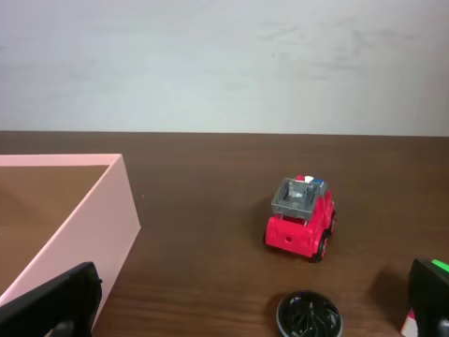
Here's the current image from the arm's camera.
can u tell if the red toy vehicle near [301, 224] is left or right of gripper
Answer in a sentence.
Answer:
The side of the gripper that the red toy vehicle near [301, 224] is on is the right.
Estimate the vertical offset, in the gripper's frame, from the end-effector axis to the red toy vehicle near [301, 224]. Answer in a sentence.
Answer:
In the tool frame, the vertical correction needed to align with the red toy vehicle near [301, 224] is 103 mm down.
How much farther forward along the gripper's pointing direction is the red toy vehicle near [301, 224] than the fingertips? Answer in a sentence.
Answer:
The remaining forward travel before the fingers are even with the red toy vehicle near [301, 224] is 176 mm.
